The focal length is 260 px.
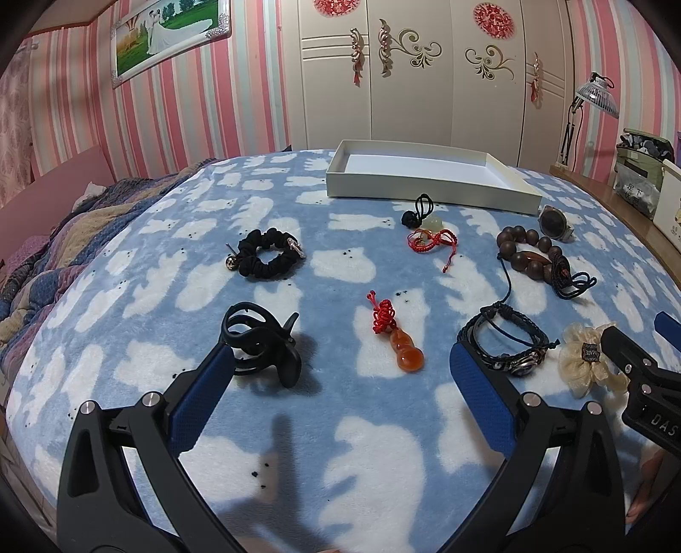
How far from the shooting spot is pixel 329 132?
1133 mm

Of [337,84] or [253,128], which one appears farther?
[253,128]

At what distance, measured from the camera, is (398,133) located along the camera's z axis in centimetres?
111.0

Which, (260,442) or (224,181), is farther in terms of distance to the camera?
(224,181)

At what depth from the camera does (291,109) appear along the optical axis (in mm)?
1071

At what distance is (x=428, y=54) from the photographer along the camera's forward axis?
2.747 ft

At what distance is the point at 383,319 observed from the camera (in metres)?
0.166

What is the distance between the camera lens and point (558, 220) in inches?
10.06

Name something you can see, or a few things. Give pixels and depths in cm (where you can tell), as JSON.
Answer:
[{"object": "white tray", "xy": [426, 187], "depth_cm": 32.2}, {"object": "folded quilt", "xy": [64, 238]}, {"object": "black braided bracelet", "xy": [507, 340]}, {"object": "black scrunchie", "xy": [266, 252], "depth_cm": 25.2}, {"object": "orange gourd pendant", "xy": [406, 350], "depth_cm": 15.5}]

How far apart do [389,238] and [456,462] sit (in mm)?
211

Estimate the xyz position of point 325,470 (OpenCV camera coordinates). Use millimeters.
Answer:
(-7, 98, 102)

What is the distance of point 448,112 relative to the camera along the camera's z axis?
100.9 centimetres

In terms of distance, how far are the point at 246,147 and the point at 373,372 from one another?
6.623 feet

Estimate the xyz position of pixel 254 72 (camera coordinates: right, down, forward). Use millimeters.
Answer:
(-598, -1397, 1378)

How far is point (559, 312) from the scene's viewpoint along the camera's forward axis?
0.563ft

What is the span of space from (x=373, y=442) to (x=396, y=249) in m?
0.177

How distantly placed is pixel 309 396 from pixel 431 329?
9.4cm

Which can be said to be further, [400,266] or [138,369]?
[400,266]
